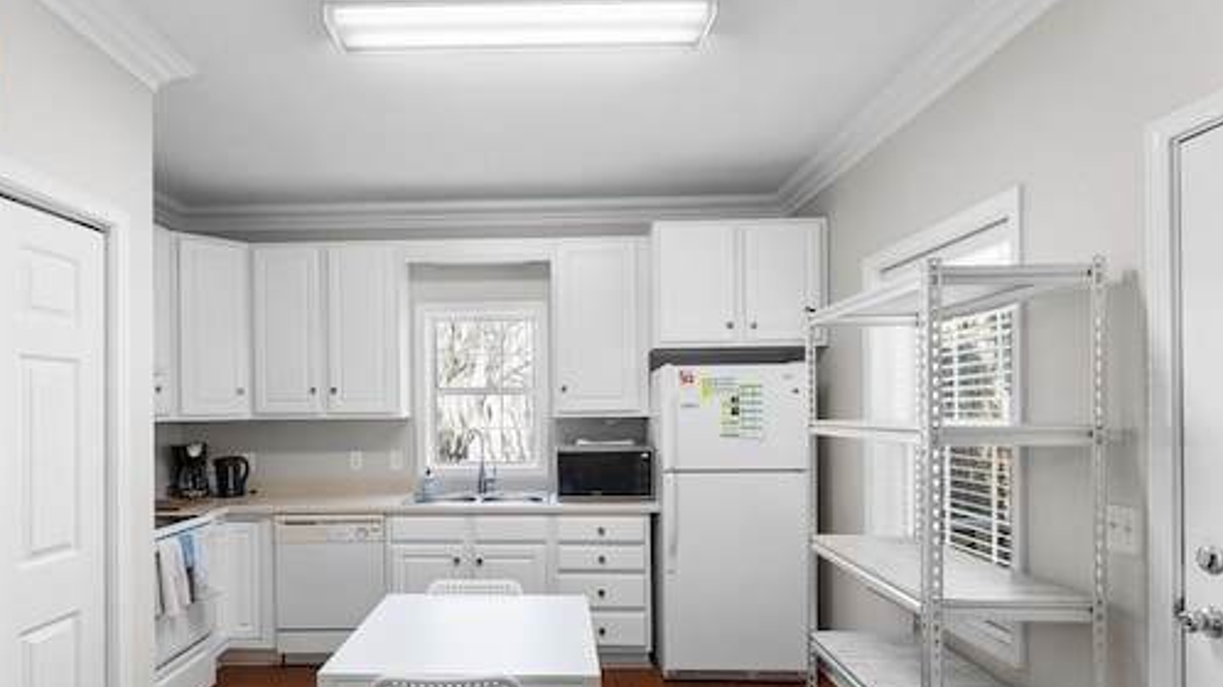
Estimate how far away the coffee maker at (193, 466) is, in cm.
458.6
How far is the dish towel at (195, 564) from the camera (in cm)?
357.6
